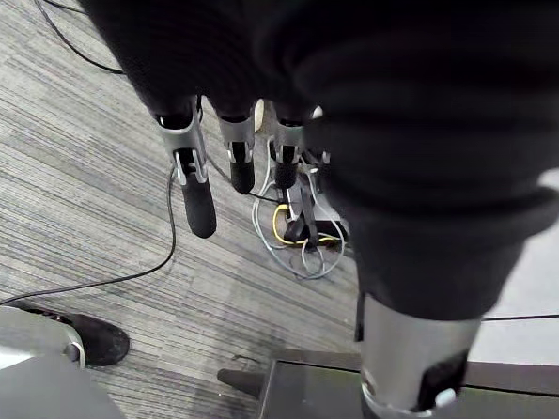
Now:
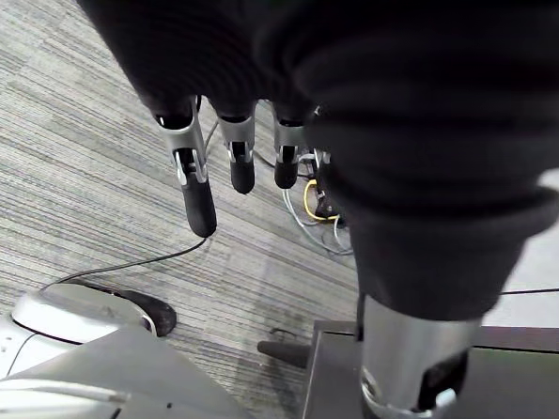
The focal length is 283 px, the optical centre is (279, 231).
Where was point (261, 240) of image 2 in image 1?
[227, 262]
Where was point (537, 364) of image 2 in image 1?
[463, 398]
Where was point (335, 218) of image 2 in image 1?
[303, 242]
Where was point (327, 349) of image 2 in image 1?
[280, 379]
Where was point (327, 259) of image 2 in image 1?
[295, 284]
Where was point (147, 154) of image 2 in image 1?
[110, 172]
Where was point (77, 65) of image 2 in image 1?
[44, 82]
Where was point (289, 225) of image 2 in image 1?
[257, 249]
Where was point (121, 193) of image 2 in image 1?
[79, 212]
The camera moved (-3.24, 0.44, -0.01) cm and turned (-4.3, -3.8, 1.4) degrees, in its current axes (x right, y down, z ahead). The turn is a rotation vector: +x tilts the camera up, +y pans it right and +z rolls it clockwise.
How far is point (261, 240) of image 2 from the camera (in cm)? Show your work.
Same point in image 1: (227, 262)
Lens distortion: small
With the camera's turn undone = (227, 262) rotated by (4.3, 3.8, -1.4) degrees = (247, 241)
Shift in x = 247 - 261 = -14 px
Pixels from centre = 247 - 279 = -32 px
Depth = (focal length * move right - pixels from centre * move ahead) / shift = (283 * (-3.24) - (-32) * (-0.01)) / (-14) = (-916.92 - 0.32) / (-14) = -917.24 / (-14) = 65.5 cm
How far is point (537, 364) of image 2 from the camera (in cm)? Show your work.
Same point in image 1: (463, 398)
Lens distortion: small
With the camera's turn undone = (463, 398) rotated by (4.3, 3.8, -1.4) degrees = (487, 373)
Shift in x = 487 - 537 = -50 px
Pixels from centre = 487 - 279 = 208 px
Depth = (focal length * move right - pixels from centre * move ahead) / shift = (283 * (-3.24) - 208 * (-0.01)) / (-50) = (-916.92 - (-2.08)) / (-50) = -914.84 / (-50) = 18.3 cm
